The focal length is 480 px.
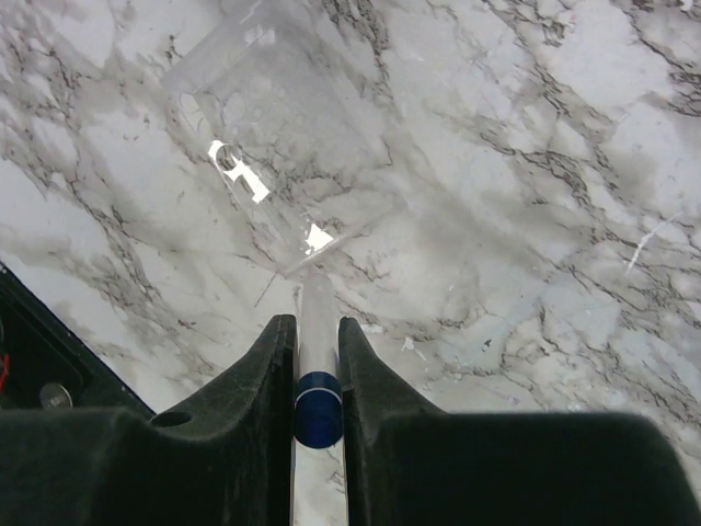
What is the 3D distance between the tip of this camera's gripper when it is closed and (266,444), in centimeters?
7.2

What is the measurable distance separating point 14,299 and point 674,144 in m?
0.448

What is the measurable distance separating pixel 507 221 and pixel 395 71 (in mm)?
104

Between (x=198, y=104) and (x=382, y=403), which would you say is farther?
(x=198, y=104)

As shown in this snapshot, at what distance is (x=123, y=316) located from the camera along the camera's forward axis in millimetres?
339

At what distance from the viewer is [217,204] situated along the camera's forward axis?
0.999 feet

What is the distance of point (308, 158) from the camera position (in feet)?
0.934

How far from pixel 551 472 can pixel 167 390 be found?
0.353 meters

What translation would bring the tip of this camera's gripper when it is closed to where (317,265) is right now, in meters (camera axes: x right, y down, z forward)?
(-0.011, -0.018, 0.148)

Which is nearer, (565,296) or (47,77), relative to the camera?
(565,296)

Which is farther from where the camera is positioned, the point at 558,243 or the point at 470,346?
the point at 470,346

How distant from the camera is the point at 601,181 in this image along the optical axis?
0.251 metres

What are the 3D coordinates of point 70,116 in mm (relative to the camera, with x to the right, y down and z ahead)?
(-192, -100, 318)

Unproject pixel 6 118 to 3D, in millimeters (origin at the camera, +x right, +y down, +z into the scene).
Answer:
(-247, -104, 331)

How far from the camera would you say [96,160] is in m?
0.319

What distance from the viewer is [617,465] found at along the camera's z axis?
1.25 inches

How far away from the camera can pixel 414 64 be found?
261 mm

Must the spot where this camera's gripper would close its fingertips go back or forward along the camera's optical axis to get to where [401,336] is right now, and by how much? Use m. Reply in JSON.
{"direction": "forward", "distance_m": 0.144}

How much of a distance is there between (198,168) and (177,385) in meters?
0.156

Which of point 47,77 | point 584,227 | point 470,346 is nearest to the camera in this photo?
point 584,227

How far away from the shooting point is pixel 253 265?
0.307 metres

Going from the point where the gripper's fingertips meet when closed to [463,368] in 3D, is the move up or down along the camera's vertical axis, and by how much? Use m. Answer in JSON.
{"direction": "down", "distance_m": 0.044}

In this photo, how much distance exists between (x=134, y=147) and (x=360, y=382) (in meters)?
0.283

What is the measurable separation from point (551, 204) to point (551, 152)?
0.027 metres

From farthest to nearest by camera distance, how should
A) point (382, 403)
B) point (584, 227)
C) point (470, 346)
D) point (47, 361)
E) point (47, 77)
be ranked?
point (47, 361) → point (47, 77) → point (470, 346) → point (584, 227) → point (382, 403)

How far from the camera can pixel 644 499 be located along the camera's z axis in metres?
0.031

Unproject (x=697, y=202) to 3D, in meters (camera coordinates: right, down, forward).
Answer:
(0.175, -0.031, 0.243)
